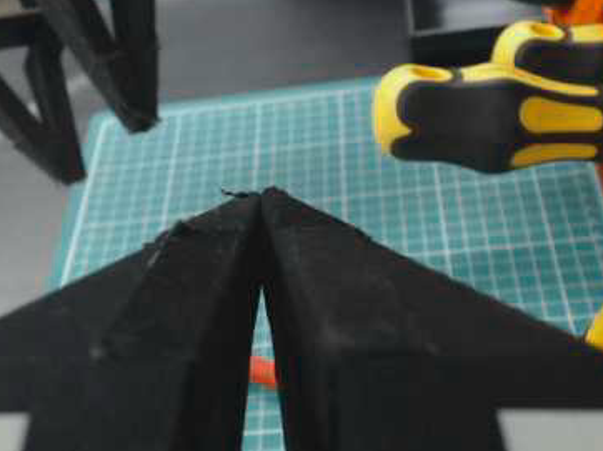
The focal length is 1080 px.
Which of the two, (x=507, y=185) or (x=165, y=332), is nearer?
(x=165, y=332)

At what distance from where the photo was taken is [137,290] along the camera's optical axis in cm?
10.0

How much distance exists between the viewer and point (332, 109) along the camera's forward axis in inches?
23.93

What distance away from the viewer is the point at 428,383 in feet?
0.248

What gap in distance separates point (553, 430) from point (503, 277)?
43.6 cm

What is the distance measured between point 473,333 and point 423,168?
0.481 meters

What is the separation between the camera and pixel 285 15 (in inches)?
27.12

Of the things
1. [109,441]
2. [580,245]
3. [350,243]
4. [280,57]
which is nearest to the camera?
[109,441]

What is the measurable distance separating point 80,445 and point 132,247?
19.02 inches

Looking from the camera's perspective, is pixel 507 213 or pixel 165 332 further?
pixel 507 213

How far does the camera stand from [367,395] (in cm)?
7.4

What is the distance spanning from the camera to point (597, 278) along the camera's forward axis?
493 millimetres

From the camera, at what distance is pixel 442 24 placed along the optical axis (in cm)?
62.7

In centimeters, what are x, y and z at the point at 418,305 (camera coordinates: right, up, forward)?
(1.0, -0.7, 9.3)

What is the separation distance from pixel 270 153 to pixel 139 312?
497 millimetres

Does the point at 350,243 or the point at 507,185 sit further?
the point at 507,185

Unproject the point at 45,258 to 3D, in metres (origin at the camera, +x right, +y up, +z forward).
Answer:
(-0.132, -0.017, 0.554)

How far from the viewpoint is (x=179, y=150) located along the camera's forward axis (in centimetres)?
60.2

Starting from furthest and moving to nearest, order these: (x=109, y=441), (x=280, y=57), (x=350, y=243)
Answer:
(x=280, y=57) → (x=350, y=243) → (x=109, y=441)

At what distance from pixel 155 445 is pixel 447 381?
0.068 feet

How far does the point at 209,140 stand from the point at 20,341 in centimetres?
52.5

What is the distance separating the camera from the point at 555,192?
538 millimetres

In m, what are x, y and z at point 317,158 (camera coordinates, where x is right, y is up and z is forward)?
(0.008, 0.036, 0.578)
